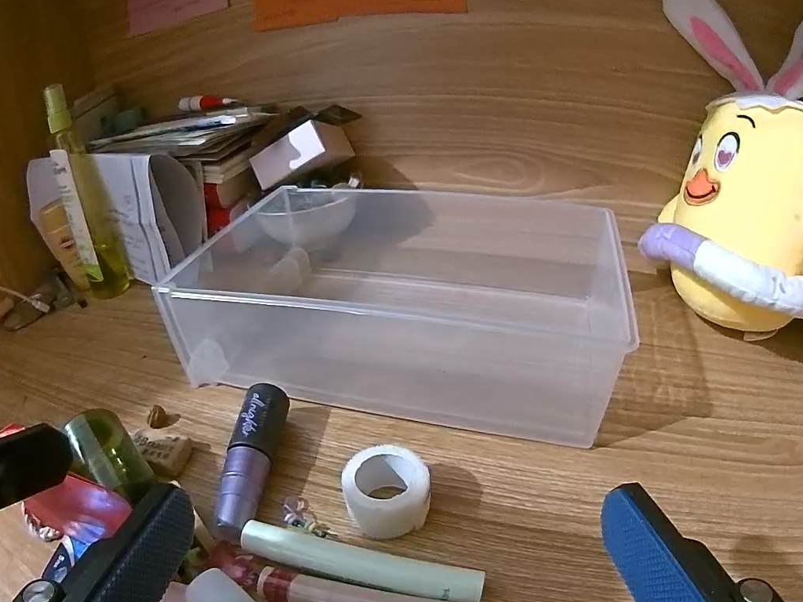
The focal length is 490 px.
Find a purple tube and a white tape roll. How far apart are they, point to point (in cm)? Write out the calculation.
Purple tube: pixel (248, 461), depth ≈ 22.5 cm
White tape roll: pixel (386, 480), depth ≈ 23.2 cm
Gap across the image ≈ 6.7 cm
Depth gap = 23.2 - 22.5 = 0.7 cm
Distance = √(gap across the image² + depth gap²) = √(6.7² + 0.7²) = 6.7 cm
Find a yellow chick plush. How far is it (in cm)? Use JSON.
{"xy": [758, 210], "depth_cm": 22.7}
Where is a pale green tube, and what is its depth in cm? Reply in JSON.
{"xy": [362, 567], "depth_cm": 18.5}
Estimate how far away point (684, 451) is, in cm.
22.9
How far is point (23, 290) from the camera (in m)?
0.442
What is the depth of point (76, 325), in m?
0.388
